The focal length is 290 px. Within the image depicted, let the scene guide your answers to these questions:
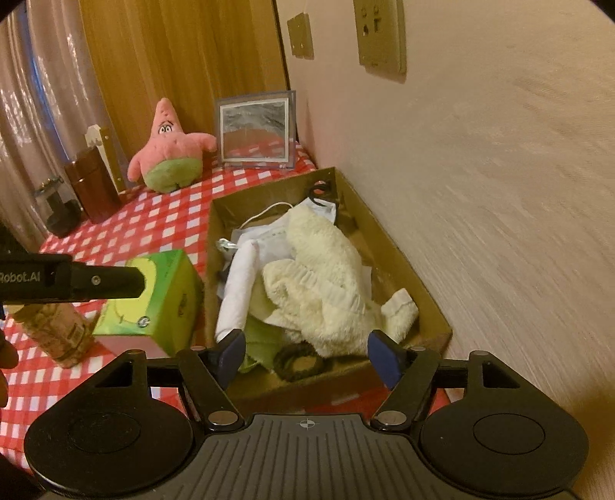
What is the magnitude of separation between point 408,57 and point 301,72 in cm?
43.8

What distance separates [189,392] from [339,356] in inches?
9.05

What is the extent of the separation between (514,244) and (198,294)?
35.9cm

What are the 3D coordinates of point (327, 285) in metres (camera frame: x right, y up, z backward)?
(0.019, -0.020, -0.275)

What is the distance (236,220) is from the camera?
483 mm

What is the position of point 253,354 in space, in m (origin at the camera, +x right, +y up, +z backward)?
(-0.056, -0.093, -0.287)

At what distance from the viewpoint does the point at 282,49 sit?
0.599 meters

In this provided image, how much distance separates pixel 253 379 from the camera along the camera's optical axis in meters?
0.288

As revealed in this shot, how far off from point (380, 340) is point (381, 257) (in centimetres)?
24.4

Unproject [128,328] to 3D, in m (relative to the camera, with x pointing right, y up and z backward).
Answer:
(-0.186, -0.066, -0.256)

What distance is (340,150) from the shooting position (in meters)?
0.433

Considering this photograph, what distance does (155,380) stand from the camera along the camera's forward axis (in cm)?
8.5

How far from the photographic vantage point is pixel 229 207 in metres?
0.465

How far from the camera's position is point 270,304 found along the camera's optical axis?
0.296 metres

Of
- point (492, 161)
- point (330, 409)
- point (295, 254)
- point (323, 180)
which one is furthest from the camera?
point (323, 180)

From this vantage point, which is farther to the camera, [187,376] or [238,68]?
[238,68]

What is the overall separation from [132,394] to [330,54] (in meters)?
0.425

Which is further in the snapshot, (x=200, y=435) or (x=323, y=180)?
(x=323, y=180)

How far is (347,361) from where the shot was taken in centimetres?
28.1

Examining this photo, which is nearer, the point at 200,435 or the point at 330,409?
the point at 200,435

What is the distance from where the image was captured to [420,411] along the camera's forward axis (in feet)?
0.216

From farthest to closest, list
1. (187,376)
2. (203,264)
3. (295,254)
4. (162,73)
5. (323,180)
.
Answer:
(162,73) > (323,180) > (203,264) > (295,254) > (187,376)

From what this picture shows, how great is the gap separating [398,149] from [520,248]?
157mm
